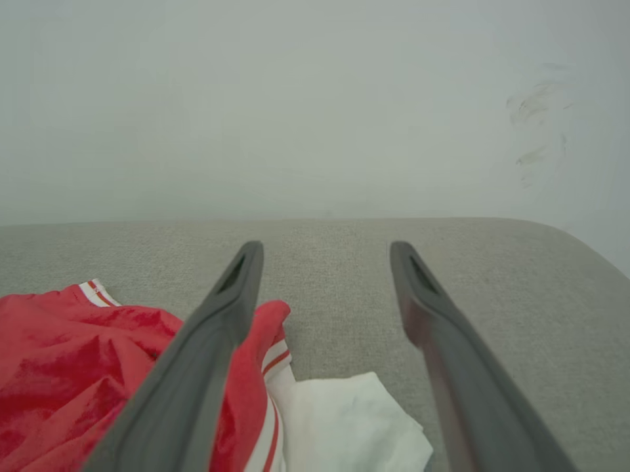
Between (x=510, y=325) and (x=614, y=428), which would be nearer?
(x=614, y=428)

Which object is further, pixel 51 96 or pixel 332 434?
pixel 51 96

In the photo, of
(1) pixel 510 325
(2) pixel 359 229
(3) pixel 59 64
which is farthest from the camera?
(3) pixel 59 64

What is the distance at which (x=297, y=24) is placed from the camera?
1.497 ft

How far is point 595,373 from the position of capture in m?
0.207

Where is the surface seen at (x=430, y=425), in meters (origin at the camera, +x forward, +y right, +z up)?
(0.184, 0.068, -0.111)

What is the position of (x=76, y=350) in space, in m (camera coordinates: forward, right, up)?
(0.194, -0.145, -0.070)

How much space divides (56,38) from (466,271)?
669 mm

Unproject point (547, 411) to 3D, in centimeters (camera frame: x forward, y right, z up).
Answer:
(18.8, 14.3, -10.8)

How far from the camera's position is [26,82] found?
518 millimetres

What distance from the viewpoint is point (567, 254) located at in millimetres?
336

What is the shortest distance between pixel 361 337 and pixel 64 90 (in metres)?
0.619

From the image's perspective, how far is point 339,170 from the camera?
0.565 metres

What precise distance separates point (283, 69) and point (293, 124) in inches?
3.33

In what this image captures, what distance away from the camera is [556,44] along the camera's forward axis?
447 mm

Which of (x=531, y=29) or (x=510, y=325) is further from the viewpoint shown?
(x=531, y=29)

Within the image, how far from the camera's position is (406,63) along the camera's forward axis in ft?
1.557

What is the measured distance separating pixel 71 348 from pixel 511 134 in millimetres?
622

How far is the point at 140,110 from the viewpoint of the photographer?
532 millimetres

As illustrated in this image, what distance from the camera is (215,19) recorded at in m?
0.458

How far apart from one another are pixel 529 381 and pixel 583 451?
46 millimetres

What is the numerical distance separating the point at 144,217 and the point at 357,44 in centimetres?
50.3

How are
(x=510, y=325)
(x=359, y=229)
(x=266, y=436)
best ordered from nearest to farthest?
(x=266, y=436) < (x=510, y=325) < (x=359, y=229)
